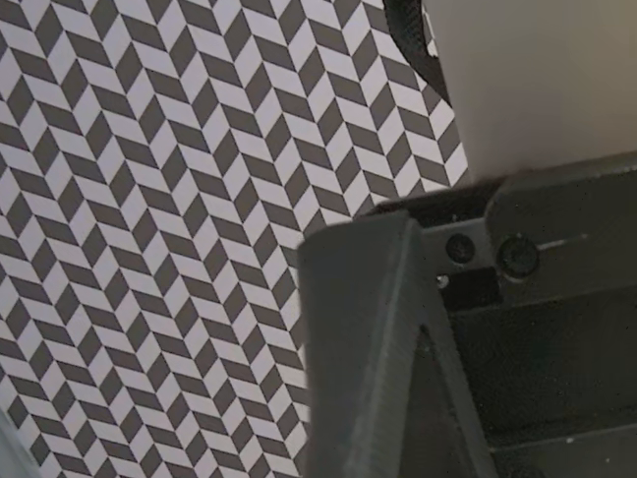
Input: Guess how far point <419, 241> is from the lens.
Output: About 125 mm from the camera.
Input: Guess how far point <289, 240> is from the lens.
Output: About 720 mm from the camera.
Input: Guess how far point <624, 361> is from the lens.
Output: About 124 mm from the camera.
